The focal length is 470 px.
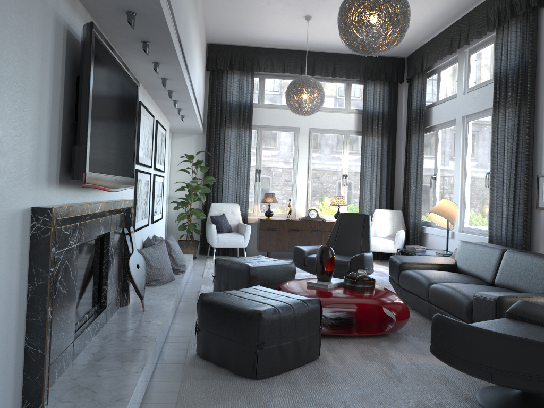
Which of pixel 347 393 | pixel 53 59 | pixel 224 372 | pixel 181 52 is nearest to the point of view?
pixel 53 59

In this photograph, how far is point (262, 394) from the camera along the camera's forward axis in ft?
7.65

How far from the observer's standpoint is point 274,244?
7.03 meters

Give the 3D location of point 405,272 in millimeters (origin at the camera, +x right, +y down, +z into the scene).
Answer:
(1221, 800, 4319)

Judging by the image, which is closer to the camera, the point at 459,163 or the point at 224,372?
the point at 224,372

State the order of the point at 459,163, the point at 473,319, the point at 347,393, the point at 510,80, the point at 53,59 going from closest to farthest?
the point at 53,59
the point at 347,393
the point at 473,319
the point at 510,80
the point at 459,163

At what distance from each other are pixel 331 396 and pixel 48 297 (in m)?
1.44

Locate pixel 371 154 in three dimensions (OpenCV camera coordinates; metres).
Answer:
(1.60, -0.49, 7.58)

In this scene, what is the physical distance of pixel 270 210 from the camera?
23.4 ft

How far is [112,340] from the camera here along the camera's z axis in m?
2.62

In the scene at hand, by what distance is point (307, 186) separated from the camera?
761cm

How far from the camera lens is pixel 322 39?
6.96 meters

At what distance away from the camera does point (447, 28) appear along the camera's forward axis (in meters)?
6.19

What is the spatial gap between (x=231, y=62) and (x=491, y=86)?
3784mm

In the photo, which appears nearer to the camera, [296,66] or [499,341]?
[499,341]

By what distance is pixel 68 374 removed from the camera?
2.12m

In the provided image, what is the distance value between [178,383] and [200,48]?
4291 mm

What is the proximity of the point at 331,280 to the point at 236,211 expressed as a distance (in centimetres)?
363

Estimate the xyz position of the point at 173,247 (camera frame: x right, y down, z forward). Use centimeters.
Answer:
(-100, 63, 475)

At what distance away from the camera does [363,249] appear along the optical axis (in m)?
5.18

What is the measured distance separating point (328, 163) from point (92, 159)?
5.77m

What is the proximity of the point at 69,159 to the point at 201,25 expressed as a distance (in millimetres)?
3896

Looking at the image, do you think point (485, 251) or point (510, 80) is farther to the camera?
point (510, 80)
